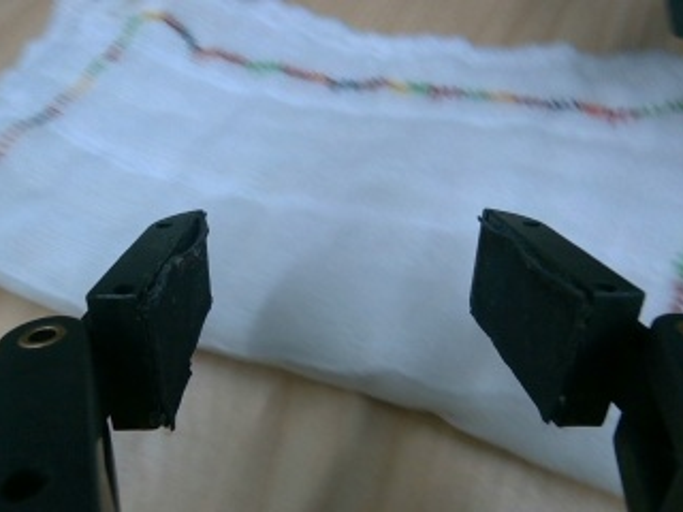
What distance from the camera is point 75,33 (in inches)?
7.80

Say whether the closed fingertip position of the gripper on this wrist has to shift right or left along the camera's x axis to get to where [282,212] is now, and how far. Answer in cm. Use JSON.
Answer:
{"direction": "left", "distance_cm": 2.3}

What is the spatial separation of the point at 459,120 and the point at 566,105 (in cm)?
3.9

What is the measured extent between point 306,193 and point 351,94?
4.7 centimetres

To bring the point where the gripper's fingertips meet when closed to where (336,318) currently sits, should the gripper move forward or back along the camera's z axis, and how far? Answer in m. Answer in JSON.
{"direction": "forward", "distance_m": 0.026}

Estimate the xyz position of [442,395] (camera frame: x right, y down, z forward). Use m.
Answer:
(0.027, 0.037, 0.124)

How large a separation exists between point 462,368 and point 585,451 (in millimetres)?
33

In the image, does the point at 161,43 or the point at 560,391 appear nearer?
the point at 560,391

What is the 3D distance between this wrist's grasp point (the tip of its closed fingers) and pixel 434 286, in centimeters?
3.9

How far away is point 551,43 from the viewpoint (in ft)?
0.615

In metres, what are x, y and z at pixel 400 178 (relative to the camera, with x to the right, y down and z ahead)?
(0.020, -0.027, 0.161)

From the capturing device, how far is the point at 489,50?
7.34 inches

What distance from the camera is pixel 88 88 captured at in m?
0.183

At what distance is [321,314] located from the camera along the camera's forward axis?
0.139 m

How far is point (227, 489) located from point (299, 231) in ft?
0.257

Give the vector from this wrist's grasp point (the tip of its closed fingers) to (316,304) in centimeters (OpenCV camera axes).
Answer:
(-1.0, 1.3, 2.9)

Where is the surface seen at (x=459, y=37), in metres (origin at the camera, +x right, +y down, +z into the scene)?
(0.048, -0.089, 0.190)

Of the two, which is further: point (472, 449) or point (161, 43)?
point (161, 43)

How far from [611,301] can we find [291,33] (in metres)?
0.171

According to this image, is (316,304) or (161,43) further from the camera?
(161,43)

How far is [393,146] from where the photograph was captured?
0.546ft

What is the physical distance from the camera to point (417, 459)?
121 mm

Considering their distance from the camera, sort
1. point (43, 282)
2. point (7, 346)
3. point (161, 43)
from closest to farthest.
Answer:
1. point (7, 346)
2. point (43, 282)
3. point (161, 43)

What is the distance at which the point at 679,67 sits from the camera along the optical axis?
0.180 meters

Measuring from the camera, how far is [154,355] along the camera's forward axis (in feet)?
0.229

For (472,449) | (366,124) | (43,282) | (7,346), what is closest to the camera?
(7,346)

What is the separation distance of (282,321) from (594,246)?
98mm
